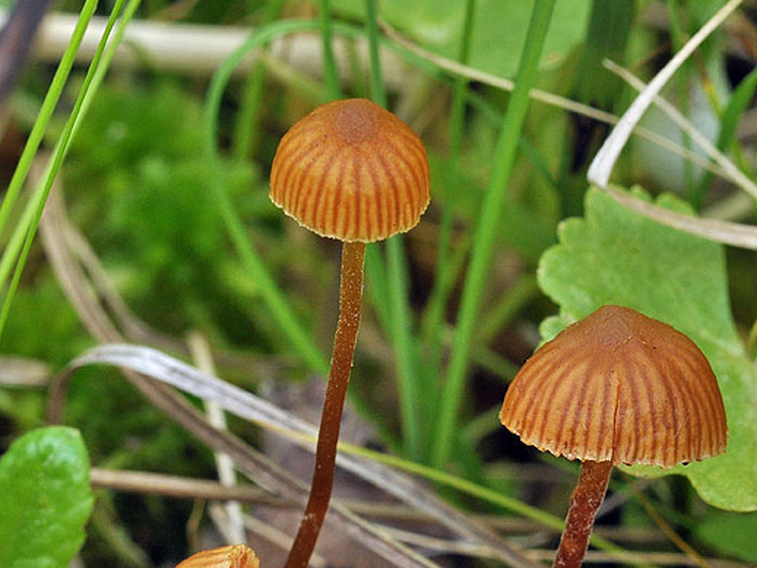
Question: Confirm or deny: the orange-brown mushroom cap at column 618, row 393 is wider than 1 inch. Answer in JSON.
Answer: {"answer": false}

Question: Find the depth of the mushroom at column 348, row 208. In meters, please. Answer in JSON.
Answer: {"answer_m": 0.103}

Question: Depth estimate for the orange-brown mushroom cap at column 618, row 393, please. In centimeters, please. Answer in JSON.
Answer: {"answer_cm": 10.1}

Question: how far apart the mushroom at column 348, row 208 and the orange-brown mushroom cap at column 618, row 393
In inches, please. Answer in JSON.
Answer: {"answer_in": 0.8}

